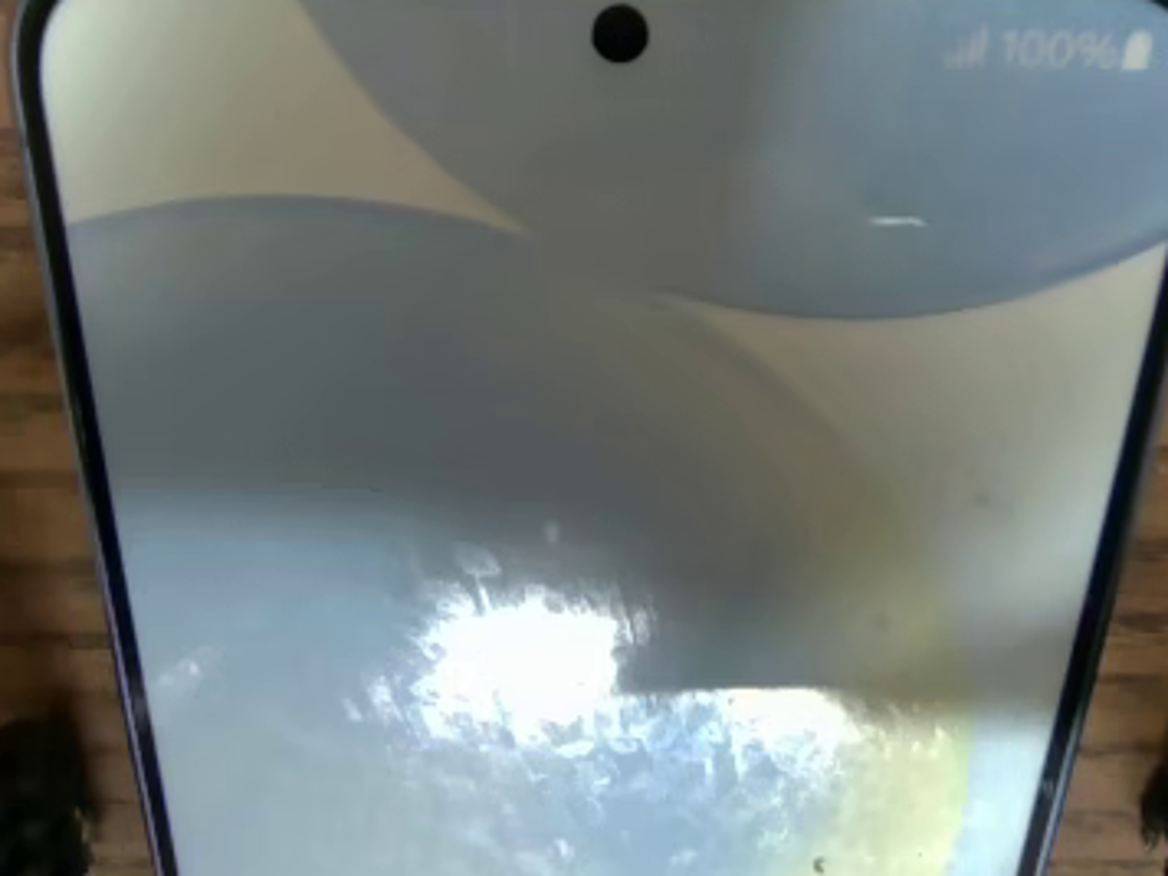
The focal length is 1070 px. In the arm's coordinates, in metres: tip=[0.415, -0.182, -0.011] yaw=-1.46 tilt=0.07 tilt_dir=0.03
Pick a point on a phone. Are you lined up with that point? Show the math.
Phone: pixel (628, 260)
Where the gripper would land: (586, 776)
Offset right in the picture ≈ 0.003 m
Offset up in the picture ≈ 0.047 m
Picture right, in the arm's axes = (cos(yaw), sin(yaw)) = (cos(-1.46), sin(-1.46)) = (0.111, -0.994)
Picture up, in the arm's axes = (-sin(yaw), cos(yaw)) = (0.994, 0.111)
Move = offset right × picture right + offset up × picture up = 0.003 × (0.111, -0.994) + 0.047 × (0.994, 0.111) = (0.047, 0.002) m
Goal = tip + move = (0.415, -0.182) + (0.047, 0.002) = (0.462, -0.180) m
Distance to move = √(0.047² + 0.002²) = 0.047 m
Lined up (within 0.02 m)? 0.047 ≥ 0.02, so no
